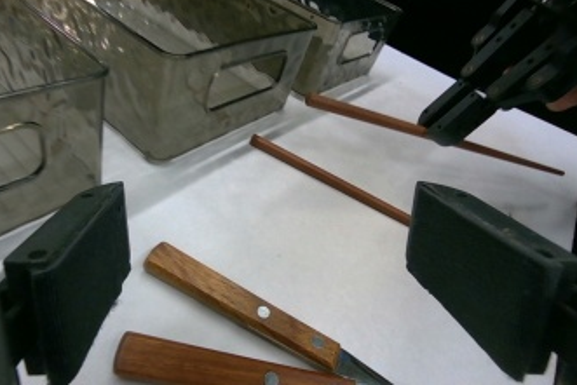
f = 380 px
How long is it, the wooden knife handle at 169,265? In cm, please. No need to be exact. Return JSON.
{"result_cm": 10}
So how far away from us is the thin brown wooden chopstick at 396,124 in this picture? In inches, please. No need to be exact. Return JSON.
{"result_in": 11}
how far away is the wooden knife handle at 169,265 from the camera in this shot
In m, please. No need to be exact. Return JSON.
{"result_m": 0.18}
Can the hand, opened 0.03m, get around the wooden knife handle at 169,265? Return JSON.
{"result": true}
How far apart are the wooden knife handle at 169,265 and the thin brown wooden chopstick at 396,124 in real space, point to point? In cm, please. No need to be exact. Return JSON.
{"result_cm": 19}
